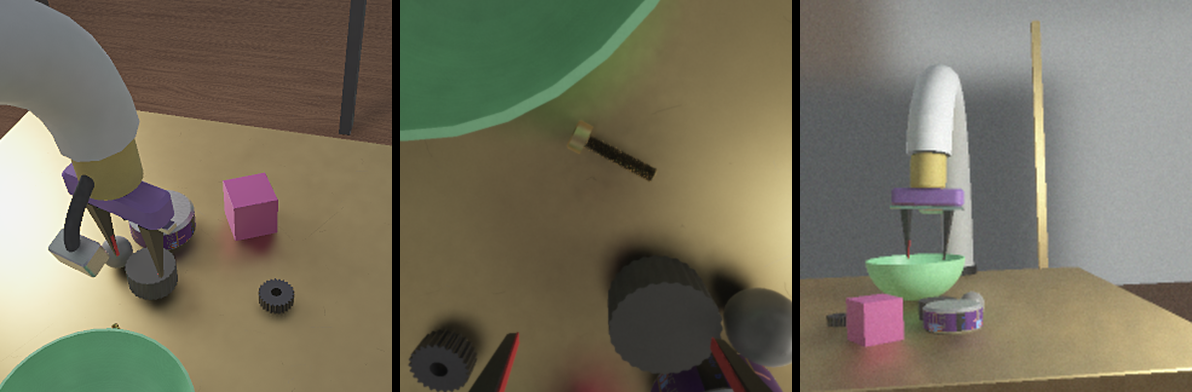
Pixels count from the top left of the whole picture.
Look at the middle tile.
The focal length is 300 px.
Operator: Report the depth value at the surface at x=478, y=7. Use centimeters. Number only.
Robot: 13.6
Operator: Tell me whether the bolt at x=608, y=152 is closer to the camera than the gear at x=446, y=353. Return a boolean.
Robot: true
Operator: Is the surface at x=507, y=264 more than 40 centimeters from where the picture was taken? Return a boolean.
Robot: false
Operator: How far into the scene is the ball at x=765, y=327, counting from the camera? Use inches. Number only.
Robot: 5.8
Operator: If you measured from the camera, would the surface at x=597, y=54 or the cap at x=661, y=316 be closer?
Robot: surface at x=597, y=54
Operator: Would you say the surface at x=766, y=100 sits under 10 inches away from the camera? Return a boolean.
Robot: true
